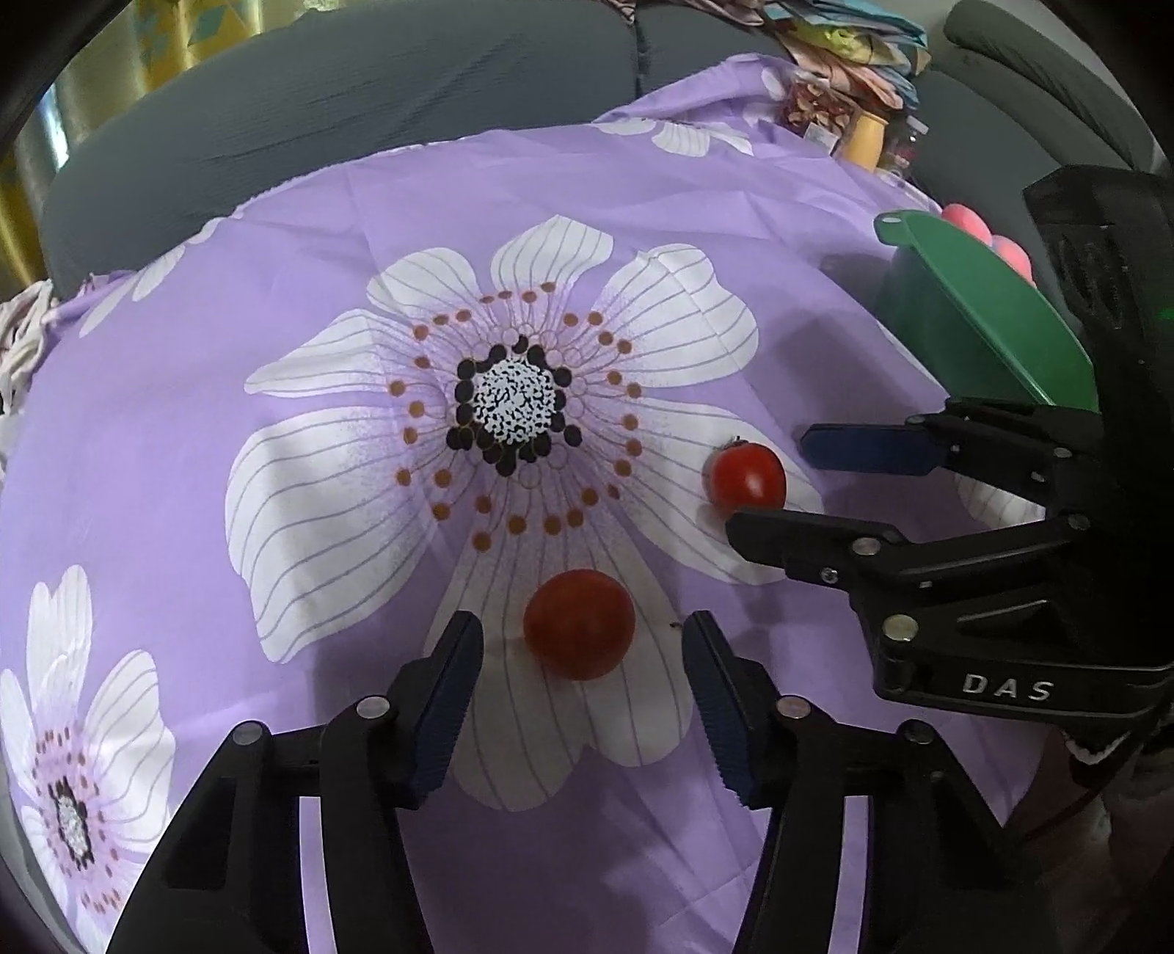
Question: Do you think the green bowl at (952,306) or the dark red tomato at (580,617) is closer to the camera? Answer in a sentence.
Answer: Between the green bowl at (952,306) and the dark red tomato at (580,617), the one more in the foreground is the dark red tomato.

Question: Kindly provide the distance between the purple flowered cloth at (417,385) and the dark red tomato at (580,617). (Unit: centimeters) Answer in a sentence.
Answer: In the real scene, the purple flowered cloth at (417,385) and the dark red tomato at (580,617) are separated by 10 cm, point to point.

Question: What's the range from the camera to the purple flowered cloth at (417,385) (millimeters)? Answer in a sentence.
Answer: From the lens, the purple flowered cloth at (417,385) is about 148 mm away.

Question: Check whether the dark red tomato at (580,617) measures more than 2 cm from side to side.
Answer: yes

